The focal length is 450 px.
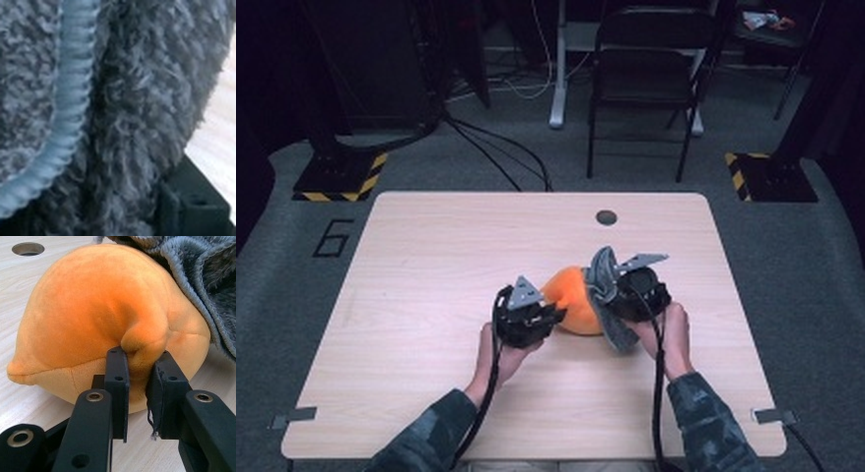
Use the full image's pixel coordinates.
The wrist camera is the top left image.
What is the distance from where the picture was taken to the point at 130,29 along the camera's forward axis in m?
0.08

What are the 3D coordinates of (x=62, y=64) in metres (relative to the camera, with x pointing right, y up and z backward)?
(-0.010, 0.009, -0.076)

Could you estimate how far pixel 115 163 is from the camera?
3.30 inches

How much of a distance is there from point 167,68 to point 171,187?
21 millimetres

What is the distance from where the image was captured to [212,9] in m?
0.08

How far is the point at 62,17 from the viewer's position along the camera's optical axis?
0.07 m

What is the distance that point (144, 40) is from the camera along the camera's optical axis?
0.08m

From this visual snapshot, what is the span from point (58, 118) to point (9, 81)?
0.01 metres

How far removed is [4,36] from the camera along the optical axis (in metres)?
0.08

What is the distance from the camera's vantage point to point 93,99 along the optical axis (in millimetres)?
85

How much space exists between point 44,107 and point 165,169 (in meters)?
0.03

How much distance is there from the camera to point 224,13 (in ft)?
0.28

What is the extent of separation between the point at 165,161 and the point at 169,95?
1.2 cm

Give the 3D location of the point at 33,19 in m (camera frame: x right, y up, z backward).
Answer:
(-0.015, 0.017, -0.076)
